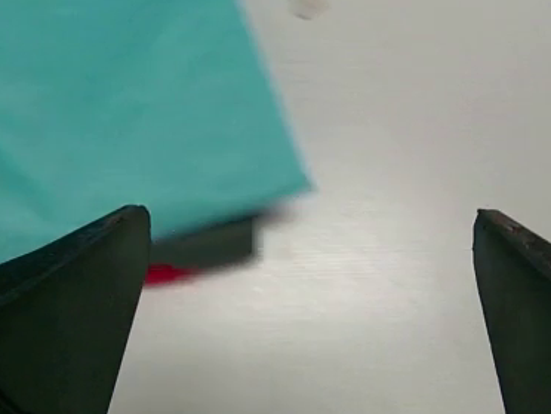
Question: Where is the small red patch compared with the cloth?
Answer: The red patch is just below the lower edge of the teal cloth, next to the left gripper finger.

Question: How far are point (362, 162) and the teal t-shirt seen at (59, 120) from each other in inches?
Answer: Around 8.0 in, point to point.

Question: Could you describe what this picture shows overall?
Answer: A piece of teal fabric fills the upper left, with something dark and a bit of red showing below its lower edge. Most of the rest is a plain, pale surface, and the view is somewhat blurry. Two dark gripper fingers reach in from the lower left and right sides.

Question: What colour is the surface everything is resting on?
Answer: White or pale grey.

